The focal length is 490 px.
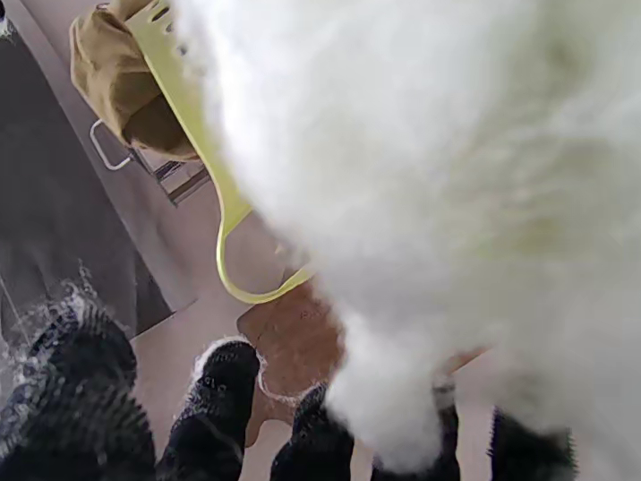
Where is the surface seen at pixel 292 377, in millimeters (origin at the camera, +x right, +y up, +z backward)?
(-28, -133, -465)

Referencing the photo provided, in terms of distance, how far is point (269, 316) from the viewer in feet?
1.595

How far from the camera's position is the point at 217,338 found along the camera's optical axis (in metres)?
0.492

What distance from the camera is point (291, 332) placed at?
0.478 meters

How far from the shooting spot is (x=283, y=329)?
480 mm

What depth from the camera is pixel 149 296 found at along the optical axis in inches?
20.29

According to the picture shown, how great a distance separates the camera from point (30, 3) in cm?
68.9

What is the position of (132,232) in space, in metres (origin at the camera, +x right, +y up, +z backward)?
(-0.216, 0.009, -0.544)

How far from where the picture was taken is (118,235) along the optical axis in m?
0.544

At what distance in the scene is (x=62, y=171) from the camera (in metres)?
0.589

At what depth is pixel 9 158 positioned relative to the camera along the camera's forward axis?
61.5 cm

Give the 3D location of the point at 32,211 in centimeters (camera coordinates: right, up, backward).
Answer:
(-36.0, 3.7, -58.2)
